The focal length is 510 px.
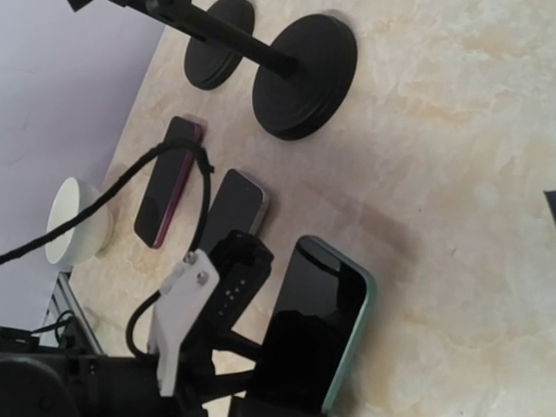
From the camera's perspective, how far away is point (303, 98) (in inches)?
15.77

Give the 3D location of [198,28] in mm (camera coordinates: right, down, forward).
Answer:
(-57, -132, 356)

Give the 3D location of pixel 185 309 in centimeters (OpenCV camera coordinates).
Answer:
(-4.9, 5.3, 26.4)

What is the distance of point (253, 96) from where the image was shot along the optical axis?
45.4 cm

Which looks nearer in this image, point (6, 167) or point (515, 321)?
point (515, 321)

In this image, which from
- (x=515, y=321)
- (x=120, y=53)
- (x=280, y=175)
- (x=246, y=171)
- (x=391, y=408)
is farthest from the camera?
(x=120, y=53)

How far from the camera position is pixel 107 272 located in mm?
643

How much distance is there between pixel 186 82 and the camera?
59.9 cm

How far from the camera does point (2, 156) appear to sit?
0.675 meters

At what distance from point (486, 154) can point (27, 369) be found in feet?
0.862

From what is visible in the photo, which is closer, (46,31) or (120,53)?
(46,31)

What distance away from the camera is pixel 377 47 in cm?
37.6

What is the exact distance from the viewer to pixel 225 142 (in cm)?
50.0

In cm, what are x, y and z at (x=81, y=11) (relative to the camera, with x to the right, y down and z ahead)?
(-28.1, -28.2, 66.9)

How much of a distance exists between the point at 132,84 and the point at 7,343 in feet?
1.387

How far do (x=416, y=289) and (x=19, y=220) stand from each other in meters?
0.634

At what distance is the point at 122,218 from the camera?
646 mm

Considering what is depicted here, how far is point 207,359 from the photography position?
287 mm

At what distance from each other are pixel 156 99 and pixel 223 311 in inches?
18.08

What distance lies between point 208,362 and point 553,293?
0.191 metres

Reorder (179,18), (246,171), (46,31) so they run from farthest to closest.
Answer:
(46,31) → (246,171) → (179,18)

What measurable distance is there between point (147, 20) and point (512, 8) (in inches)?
22.79

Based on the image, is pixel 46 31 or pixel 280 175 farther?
pixel 46 31
